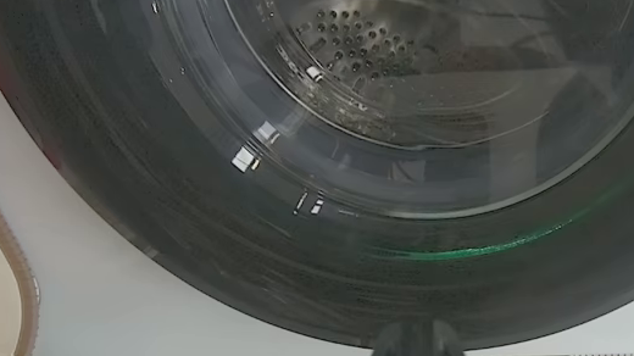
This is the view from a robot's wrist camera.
Tell which is farther away: the surface at (576, 143) or the surface at (218, 287). Answer: the surface at (218, 287)
Say the depth of the surface at (261, 162). (in m) Answer: 0.400 m
Depth to the surface at (381, 88), please. (in m) Answer: 0.398 m
Camera distance of the surface at (171, 182) in m? Answer: 0.389 m
What's the camera depth reading for the surface at (517, 176) in m? Answer: 0.372 m
what is distance of the surface at (192, 245) to the camera
(in m) Answer: 0.407 m
Estimate the true distance between the surface at (381, 88) and the surface at (261, 162). (in m) Answer: 0.092 m
